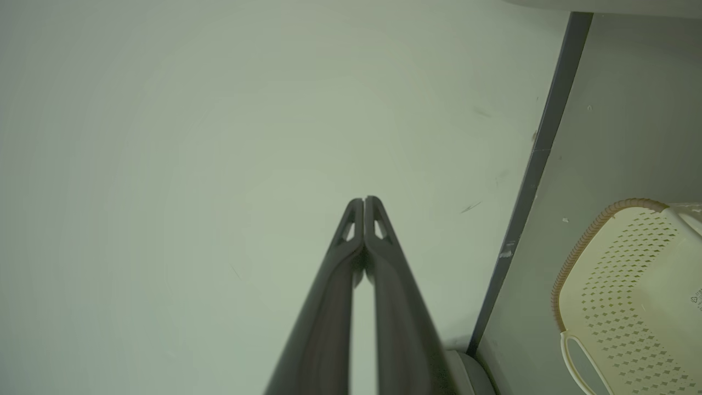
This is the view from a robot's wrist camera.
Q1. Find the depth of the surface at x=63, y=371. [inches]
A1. 36.6

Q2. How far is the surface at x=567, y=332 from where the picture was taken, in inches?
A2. 16.4

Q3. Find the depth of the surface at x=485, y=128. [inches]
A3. 21.2

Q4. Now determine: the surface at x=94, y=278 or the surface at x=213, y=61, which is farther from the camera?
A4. surface at x=94, y=278

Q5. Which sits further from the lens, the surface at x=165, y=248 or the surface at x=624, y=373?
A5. surface at x=165, y=248

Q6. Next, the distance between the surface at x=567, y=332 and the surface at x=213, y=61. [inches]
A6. 27.6

